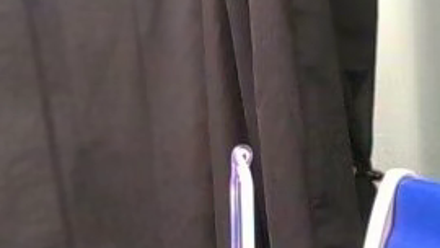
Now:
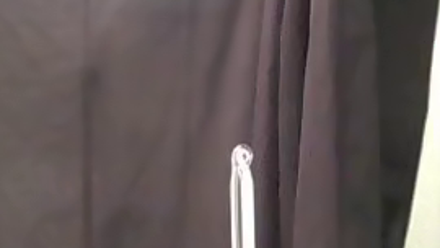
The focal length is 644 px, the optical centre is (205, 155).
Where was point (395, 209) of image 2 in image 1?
[359, 81]
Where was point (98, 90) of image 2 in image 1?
[40, 6]
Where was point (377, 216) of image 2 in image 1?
[337, 82]
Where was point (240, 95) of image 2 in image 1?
out of view
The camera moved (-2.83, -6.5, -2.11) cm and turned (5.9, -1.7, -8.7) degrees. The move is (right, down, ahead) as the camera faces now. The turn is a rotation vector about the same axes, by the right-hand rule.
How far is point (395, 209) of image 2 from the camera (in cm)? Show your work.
Same point in image 1: (359, 81)
Lens distortion: small
Corrected for the turn = (359, 81) rotated by (-5.9, 1.7, 8.7) degrees = (383, 173)
Shift in y = 173 - 209 = -36 px
Pixels from centre = 173 - 155 = 18 px
Depth = (focal length * move down - pixels from centre * move ahead) / shift = (644 * (-6.5) - 18 * (-2.11)) / (-36) = (-4186 - (-37.98)) / (-36) = -4148.02 / (-36) = 115.2 cm
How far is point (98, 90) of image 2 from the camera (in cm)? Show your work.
Same point in image 1: (40, 6)
Lens distortion: small
Corrected for the turn = (40, 6) rotated by (-5.9, 1.7, 8.7) degrees = (82, 54)
Shift in y = 54 - 90 = -36 px
Pixels from centre = 54 - 155 = -101 px
Depth = (focal length * move down - pixels from centre * move ahead) / shift = (644 * (-6.5) - (-101) * (-2.11)) / (-36) = (-4186 - 213.11) / (-36) = -4399.11 / (-36) = 122.2 cm
